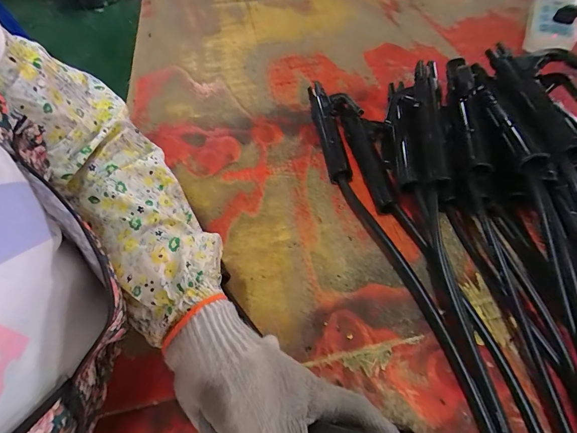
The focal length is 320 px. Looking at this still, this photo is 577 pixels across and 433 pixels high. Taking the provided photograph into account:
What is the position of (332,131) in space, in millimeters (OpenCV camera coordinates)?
(62, -120, 447)

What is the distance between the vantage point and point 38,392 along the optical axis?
0.17 metres

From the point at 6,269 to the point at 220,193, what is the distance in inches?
11.05

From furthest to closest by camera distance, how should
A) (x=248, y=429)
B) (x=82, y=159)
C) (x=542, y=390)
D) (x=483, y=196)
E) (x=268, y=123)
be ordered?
(x=268, y=123) → (x=483, y=196) → (x=542, y=390) → (x=82, y=159) → (x=248, y=429)

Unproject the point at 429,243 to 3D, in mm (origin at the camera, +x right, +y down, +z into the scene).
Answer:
(160, 31, 359)

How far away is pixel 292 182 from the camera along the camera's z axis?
1.391ft

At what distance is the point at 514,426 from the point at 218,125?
1.624 feet

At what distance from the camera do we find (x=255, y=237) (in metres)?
0.38

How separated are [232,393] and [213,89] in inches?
19.42

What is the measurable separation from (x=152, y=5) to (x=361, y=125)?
63.1cm

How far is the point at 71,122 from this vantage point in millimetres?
234

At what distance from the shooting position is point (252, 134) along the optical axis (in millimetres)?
474

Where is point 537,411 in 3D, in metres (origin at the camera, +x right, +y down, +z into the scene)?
(0.216, 0.169, 0.275)

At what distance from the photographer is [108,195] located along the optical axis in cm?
24.3

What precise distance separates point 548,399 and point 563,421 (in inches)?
0.68

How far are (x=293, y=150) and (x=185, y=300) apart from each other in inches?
11.80

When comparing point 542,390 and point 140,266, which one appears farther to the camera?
point 542,390

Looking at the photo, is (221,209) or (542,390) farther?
(221,209)

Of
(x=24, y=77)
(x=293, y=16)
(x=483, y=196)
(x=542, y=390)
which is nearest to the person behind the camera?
(x=24, y=77)

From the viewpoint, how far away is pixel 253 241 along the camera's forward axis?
1.241ft

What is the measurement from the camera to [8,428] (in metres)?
0.15

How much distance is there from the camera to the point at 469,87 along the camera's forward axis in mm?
375
